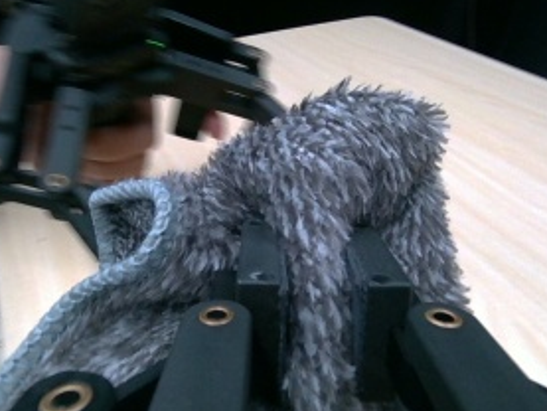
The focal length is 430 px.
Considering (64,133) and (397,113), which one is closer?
(397,113)

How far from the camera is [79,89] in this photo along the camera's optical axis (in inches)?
6.77

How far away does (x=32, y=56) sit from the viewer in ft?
0.555

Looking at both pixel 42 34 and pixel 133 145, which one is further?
pixel 133 145

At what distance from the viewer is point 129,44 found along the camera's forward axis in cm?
18.6

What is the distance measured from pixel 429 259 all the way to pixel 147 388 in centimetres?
6.5

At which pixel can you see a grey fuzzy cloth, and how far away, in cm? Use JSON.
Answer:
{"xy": [338, 166], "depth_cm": 9.0}

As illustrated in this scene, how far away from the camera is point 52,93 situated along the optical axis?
0.581ft

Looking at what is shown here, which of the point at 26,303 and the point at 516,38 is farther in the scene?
the point at 516,38

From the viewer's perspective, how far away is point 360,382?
0.254ft

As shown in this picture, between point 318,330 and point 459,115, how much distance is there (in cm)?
42.5

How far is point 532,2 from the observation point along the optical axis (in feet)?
4.484

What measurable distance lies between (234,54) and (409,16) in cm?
135.6

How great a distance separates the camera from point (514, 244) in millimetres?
296

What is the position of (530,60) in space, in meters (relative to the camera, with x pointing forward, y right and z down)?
(1.470, 0.863, -0.488)

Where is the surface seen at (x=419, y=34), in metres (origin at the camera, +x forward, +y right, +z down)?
(0.649, 0.217, -0.254)

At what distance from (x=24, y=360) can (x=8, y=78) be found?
0.126m

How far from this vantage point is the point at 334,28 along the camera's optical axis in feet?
2.192
